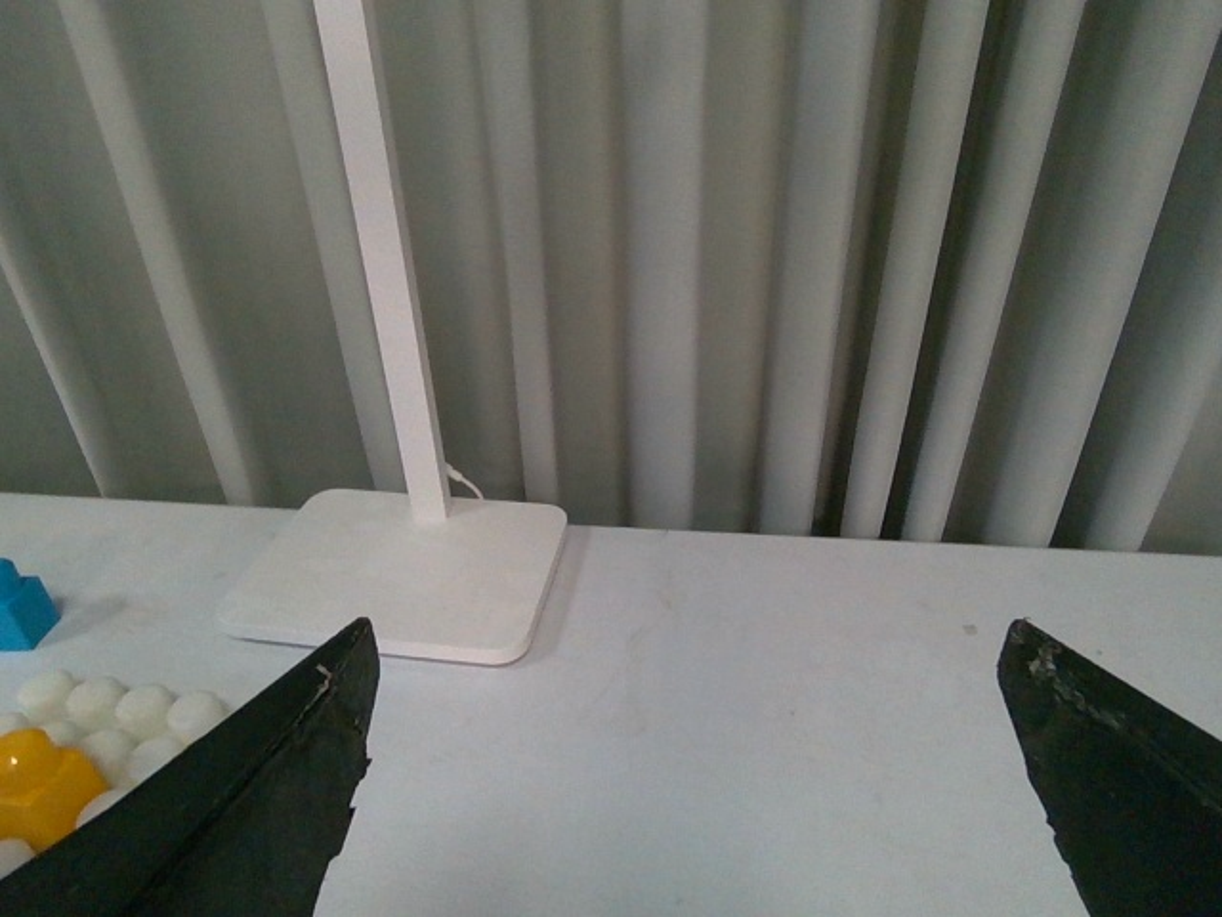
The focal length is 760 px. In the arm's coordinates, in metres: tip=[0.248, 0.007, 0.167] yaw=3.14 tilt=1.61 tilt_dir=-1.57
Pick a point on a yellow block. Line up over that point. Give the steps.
Yellow block: pixel (37, 784)
Spot straight below the gripper: below the picture
Gap right in the picture ≈ -0.263 m
Gap up in the picture ≈ 0.147 m
Picture right, in the arm's axes = (cos(yaw), sin(yaw)) = (cos(3.14), sin(3.14)) = (-1.000, 0.002)
Picture up, in the arm's axes = (-sin(yaw), cos(yaw)) = (-0.002, -1.000)
Move = gap right × picture right + gap up × picture up = -0.263 × (-1.000, 0.002) + 0.147 × (-0.002, -1.000) = (0.263, -0.148) m
Target = tip + move = (0.248, 0.007) + (0.263, -0.148) = (0.511, -0.141) m
Length of the move = √(0.263² + (-0.148)²) = 0.302 m
Lined up before the move (within 0.02 m)? 0.302 ≥ 0.02, so no
